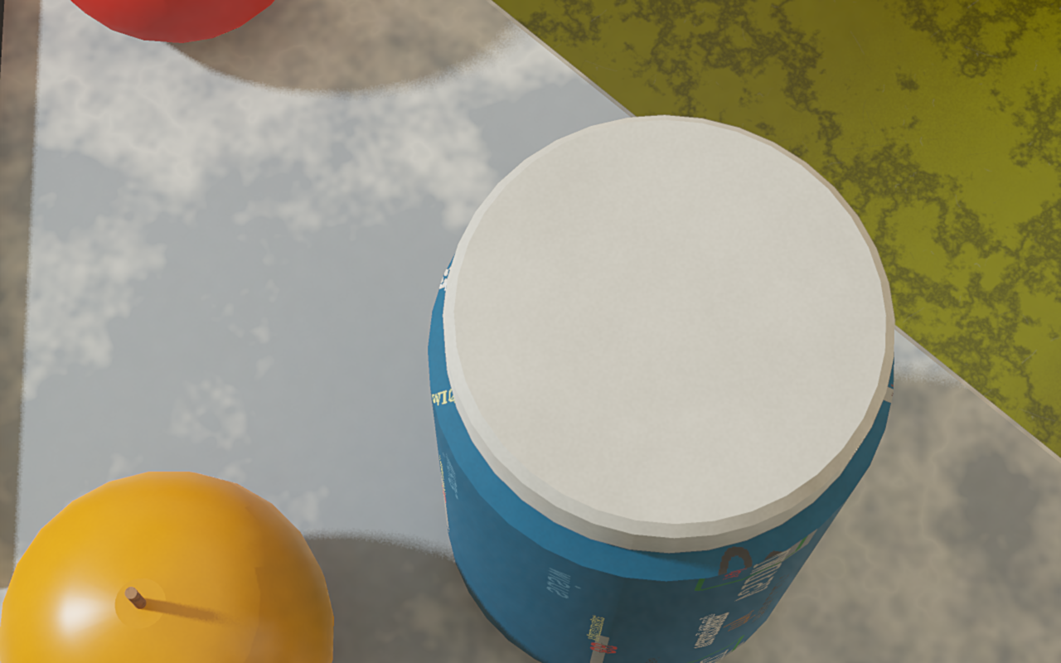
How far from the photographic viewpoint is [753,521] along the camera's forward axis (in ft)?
1.029

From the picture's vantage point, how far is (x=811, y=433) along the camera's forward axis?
318 mm

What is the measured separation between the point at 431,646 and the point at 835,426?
0.523 ft

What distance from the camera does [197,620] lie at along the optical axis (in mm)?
377

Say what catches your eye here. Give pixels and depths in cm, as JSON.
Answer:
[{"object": "jar", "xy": [654, 388], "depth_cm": 32.1}]

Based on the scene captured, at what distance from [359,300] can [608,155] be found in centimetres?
15.3

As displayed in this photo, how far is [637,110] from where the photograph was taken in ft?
4.808

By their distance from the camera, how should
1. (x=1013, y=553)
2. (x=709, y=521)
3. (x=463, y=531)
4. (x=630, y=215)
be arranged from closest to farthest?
(x=709, y=521) < (x=630, y=215) < (x=463, y=531) < (x=1013, y=553)

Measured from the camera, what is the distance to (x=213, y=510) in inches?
15.46

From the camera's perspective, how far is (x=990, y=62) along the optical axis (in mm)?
1485

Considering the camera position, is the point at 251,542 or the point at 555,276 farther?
the point at 251,542

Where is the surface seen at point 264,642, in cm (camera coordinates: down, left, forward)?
(6.6, 5.6, 38.3)

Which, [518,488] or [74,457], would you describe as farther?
[74,457]

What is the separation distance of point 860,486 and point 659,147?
155mm

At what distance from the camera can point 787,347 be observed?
0.324m

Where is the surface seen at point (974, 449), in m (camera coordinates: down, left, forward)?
(0.030, -0.114, 0.463)

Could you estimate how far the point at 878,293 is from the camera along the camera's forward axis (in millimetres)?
327

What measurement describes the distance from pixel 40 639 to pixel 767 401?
0.166m
